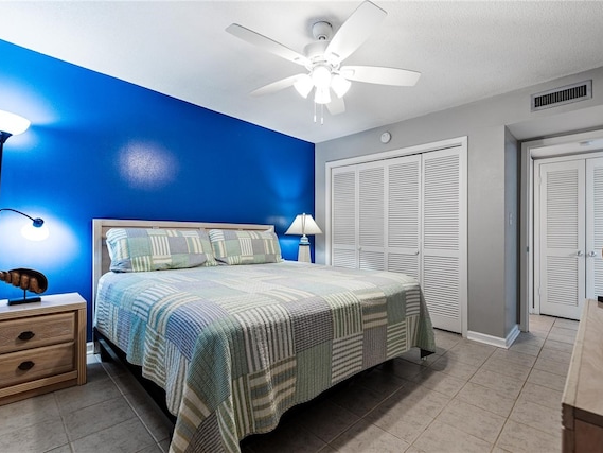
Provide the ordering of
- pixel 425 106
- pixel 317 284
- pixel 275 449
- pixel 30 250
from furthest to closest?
pixel 425 106
pixel 30 250
pixel 317 284
pixel 275 449

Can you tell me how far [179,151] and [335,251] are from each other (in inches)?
97.6

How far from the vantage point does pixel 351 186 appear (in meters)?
4.24

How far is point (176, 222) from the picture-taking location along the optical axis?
3185 millimetres

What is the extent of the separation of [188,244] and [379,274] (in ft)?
5.79

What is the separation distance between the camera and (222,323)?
3.97ft

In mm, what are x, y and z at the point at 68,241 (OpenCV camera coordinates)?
(-1944, 125, 2576)

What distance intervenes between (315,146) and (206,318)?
154 inches

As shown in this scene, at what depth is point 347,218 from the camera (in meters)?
4.30

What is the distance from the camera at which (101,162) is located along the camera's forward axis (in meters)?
2.77

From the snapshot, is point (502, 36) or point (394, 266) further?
point (394, 266)

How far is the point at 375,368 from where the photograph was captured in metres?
2.30

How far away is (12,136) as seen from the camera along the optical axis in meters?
2.33

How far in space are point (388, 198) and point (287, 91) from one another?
180cm

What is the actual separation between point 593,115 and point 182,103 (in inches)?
155

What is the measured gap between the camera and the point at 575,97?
2406 mm

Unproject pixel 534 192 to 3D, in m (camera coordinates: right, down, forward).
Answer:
(3.15, -0.46, 3.85)

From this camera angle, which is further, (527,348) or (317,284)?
(527,348)

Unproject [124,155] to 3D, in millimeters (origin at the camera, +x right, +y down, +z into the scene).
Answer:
(-1679, -677, 2909)

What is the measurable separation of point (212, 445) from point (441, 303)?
2893mm

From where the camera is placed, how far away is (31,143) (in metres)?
2.44

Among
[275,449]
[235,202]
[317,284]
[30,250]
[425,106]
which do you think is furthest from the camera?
[235,202]

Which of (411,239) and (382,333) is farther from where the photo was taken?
(411,239)
